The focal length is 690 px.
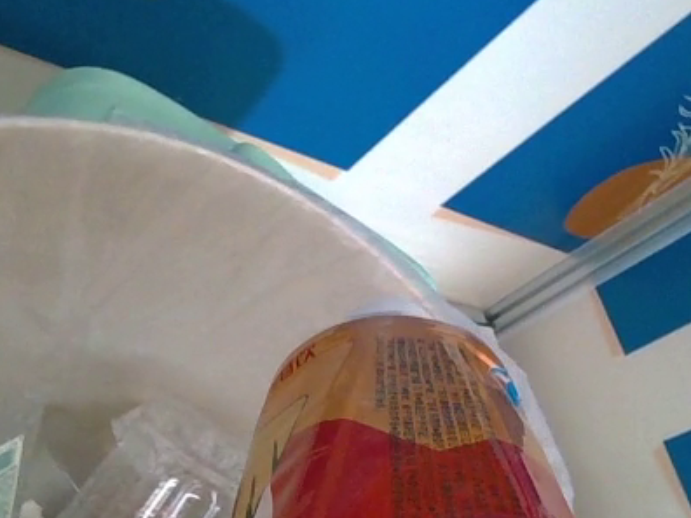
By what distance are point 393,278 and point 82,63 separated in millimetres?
291

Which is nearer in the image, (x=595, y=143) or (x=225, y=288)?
(x=225, y=288)

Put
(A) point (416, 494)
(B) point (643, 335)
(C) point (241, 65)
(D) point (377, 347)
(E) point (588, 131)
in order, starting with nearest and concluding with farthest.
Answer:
(A) point (416, 494) → (D) point (377, 347) → (C) point (241, 65) → (E) point (588, 131) → (B) point (643, 335)

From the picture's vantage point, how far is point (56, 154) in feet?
0.649

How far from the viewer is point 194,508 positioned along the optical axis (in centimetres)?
32.9

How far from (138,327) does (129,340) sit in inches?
0.42

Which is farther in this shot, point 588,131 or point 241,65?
point 588,131

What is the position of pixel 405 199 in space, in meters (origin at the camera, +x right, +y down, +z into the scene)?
(0.059, -0.056, 0.662)

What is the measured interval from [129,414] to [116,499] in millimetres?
37

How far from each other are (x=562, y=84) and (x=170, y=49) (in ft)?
1.022

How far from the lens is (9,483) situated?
0.224 meters

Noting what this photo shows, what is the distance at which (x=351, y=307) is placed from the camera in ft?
0.885

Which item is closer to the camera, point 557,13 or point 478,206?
point 557,13

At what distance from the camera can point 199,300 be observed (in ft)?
0.907

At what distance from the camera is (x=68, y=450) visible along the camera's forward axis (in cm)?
30.5

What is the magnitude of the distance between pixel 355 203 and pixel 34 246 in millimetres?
433

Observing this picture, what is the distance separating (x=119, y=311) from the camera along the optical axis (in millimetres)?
275

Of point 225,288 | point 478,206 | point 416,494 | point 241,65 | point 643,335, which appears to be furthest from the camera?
point 643,335

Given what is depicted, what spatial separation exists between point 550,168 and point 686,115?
13.9cm

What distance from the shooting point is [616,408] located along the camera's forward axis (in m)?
0.796

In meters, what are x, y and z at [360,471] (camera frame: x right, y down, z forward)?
(0.002, 0.028, 0.088)

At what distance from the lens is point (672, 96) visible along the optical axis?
61.3 centimetres

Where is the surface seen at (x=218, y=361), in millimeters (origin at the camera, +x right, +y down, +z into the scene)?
(-54, 45, 301)
